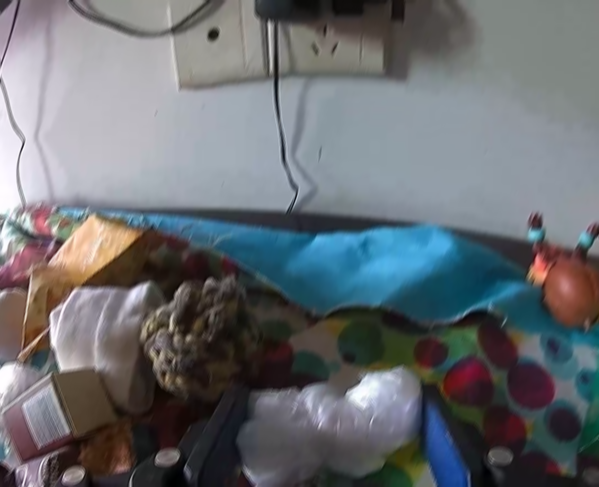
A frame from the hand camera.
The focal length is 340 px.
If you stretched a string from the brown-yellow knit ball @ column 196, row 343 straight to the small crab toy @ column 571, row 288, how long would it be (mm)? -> About 200 millimeters.
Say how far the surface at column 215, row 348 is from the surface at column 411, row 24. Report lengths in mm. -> About 235 millimeters.
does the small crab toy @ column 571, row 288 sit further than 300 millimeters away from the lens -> No.
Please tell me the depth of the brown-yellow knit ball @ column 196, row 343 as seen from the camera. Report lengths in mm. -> About 128 millimeters.
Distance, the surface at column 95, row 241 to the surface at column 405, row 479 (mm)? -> About 228 millimeters.
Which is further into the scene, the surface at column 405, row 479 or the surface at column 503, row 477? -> The surface at column 405, row 479.
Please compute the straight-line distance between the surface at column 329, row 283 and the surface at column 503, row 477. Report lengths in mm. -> About 152 millimeters.
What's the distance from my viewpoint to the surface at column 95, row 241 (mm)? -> About 203 millimeters.
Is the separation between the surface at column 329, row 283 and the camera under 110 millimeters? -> No.
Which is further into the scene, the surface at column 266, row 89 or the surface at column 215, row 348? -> The surface at column 266, row 89.
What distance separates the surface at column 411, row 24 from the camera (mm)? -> About 194 millimeters.
